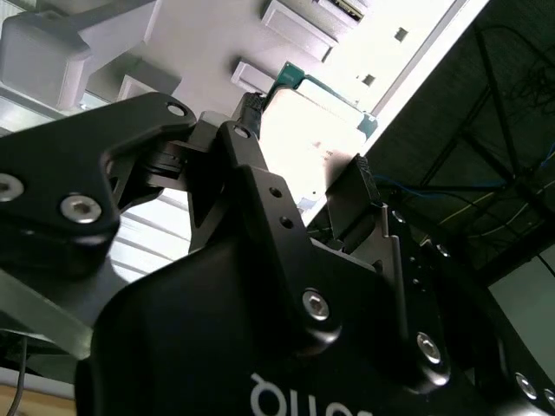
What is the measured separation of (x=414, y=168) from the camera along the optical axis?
1262mm

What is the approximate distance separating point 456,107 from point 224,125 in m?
1.226

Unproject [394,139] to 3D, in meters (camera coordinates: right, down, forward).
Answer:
(0.413, -0.233, 1.196)

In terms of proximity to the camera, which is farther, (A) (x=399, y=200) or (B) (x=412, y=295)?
(A) (x=399, y=200)

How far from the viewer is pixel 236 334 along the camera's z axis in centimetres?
6.4

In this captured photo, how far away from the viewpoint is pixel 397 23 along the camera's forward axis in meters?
0.258

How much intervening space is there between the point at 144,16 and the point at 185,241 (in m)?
0.234

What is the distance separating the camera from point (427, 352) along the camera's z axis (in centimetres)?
7.4

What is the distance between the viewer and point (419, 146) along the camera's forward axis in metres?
1.212

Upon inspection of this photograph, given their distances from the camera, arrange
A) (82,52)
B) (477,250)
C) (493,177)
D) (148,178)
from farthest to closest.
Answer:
(477,250) > (493,177) > (82,52) > (148,178)

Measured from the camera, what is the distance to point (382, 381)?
2.80 inches

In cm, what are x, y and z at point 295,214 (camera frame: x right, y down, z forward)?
(0.5, 0.2, 8.8)

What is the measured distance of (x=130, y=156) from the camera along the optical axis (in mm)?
89

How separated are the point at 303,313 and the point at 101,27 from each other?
171 millimetres

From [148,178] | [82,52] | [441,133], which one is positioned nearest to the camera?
[148,178]

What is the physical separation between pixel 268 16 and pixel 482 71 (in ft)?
3.575

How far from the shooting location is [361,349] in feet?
0.245

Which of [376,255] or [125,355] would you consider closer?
[125,355]

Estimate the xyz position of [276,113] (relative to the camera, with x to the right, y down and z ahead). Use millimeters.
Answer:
(0, -37, 137)

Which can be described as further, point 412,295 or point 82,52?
point 82,52

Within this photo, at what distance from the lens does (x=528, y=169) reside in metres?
1.254

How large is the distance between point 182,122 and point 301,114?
0.171 ft

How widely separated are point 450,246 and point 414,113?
60.5 cm
